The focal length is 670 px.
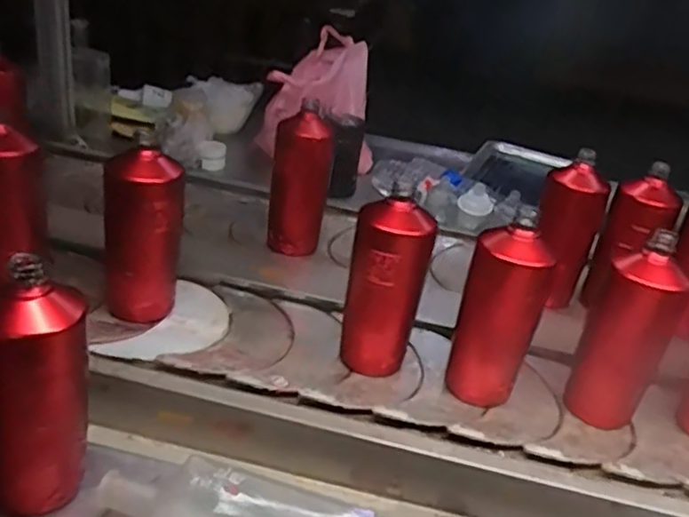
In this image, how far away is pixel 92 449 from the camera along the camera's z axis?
1.901 feet

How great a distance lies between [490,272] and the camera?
66.2 centimetres

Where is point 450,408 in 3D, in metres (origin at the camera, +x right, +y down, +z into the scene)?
(0.110, 0.155, 0.692)

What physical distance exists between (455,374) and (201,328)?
282 mm

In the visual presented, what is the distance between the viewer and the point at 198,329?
2.411 ft

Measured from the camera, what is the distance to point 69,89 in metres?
1.324

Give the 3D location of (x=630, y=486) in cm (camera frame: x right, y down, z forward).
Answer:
(27.1, 21.6, 63.4)

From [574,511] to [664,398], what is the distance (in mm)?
220

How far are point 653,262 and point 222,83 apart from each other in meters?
1.113

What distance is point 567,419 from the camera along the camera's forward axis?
70.9 cm

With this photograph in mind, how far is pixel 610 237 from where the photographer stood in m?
0.893

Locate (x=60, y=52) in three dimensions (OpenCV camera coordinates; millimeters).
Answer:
(-549, -398, 1294)

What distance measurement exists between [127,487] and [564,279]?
61.4cm

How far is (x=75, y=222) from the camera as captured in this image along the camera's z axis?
2.670 ft

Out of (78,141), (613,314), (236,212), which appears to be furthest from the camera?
(78,141)

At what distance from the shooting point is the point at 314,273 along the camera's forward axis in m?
0.987

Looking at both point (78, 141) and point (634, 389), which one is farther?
point (78, 141)

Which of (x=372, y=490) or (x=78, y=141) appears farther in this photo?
(x=78, y=141)

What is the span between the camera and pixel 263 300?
0.816 metres

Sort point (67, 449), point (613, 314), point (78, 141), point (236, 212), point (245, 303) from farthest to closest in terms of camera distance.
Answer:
point (78, 141), point (236, 212), point (245, 303), point (613, 314), point (67, 449)

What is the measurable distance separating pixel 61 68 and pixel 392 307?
3.172ft

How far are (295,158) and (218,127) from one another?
0.521 metres

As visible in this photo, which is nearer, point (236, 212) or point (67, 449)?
point (67, 449)
